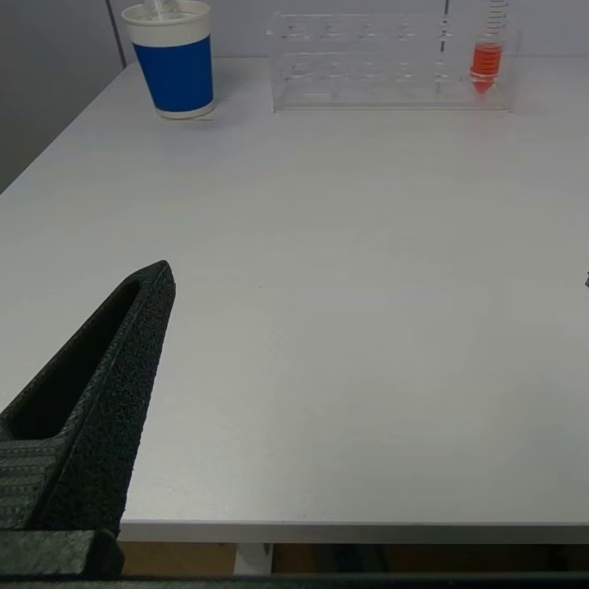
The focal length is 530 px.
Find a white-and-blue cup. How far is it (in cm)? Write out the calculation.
Position in the image: (172, 42)
Edge pixels: (140, 64), (210, 56)
Apparent size = √((210 - 140)² + (64 - 56)²) = 70 px
Physical size ≈ 6.5 cm
Distance from the camera = focal length × physical size / apparent size = 530 × 6.5 / 70 = 49.2 cm
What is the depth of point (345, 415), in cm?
25.0
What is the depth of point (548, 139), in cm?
47.6
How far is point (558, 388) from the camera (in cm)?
26.0
